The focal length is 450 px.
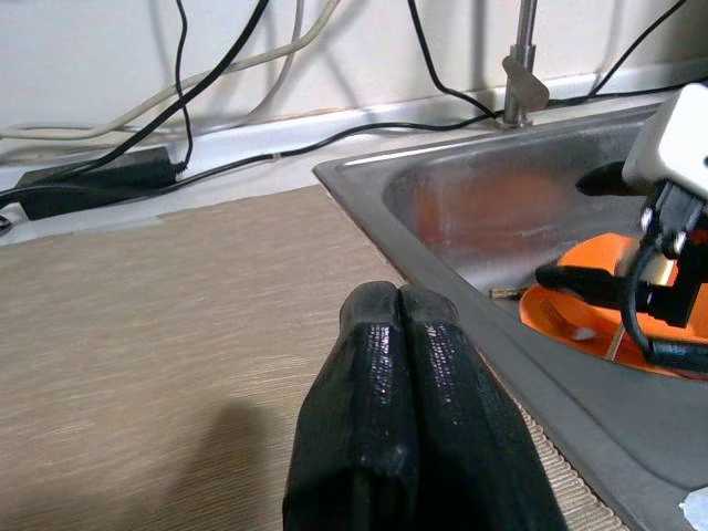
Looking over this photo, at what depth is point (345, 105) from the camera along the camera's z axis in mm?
526

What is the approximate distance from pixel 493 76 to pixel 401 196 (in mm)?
256

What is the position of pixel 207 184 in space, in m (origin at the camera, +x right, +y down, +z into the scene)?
(-0.149, -0.079, 0.443)

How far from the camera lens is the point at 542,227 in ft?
1.863

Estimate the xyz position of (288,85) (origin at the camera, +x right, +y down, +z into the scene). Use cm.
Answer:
(-7.7, -19.7, 49.3)

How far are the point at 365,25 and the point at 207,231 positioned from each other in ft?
1.006

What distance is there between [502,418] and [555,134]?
1.756ft

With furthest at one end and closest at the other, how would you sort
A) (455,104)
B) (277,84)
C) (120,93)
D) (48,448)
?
(455,104) > (277,84) > (120,93) > (48,448)

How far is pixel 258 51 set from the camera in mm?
460

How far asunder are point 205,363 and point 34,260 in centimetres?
20.3

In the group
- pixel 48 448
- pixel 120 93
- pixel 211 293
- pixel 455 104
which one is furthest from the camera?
pixel 455 104

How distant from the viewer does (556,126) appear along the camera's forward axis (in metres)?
0.527

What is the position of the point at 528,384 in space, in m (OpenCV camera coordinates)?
(0.069, 0.049, 0.178)

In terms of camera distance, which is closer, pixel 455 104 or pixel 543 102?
pixel 543 102

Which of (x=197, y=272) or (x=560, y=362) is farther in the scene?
(x=197, y=272)

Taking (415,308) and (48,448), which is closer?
(415,308)

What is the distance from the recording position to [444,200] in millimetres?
490

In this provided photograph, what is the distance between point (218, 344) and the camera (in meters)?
0.223

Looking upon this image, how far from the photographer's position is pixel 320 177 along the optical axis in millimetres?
434

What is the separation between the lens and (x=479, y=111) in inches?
21.98

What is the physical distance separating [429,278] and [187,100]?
294mm

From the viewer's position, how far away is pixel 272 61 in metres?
0.471

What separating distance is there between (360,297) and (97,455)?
0.482 ft
